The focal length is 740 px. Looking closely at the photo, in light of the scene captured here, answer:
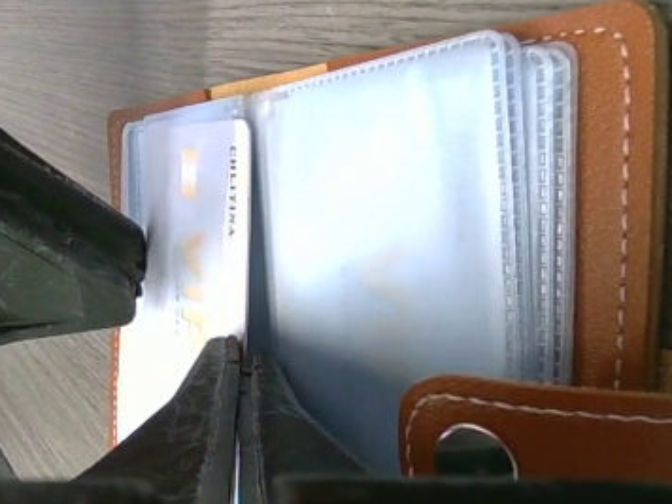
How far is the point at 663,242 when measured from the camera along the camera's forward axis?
9.4 cm

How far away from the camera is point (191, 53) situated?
0.581ft

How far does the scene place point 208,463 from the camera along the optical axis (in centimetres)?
8.4

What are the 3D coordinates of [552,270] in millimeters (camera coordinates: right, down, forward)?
(28, 3, 102)

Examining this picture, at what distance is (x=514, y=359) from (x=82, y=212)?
110mm

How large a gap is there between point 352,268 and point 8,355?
258mm

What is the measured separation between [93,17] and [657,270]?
186 mm

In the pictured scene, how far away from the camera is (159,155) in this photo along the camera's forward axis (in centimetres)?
17.7

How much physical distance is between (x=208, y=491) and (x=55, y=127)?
0.21 m

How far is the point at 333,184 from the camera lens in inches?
5.11

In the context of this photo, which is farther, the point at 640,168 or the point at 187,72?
the point at 187,72

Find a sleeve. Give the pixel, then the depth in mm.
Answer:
[384, 253], 121 mm

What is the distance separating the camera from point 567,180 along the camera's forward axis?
9.9 cm

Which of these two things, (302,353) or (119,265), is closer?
(302,353)

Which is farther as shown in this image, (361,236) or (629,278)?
(361,236)

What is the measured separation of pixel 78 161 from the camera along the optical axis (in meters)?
0.24

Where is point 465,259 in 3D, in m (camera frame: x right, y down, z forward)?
(0.018, 0.001, 0.110)

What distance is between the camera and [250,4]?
157 millimetres
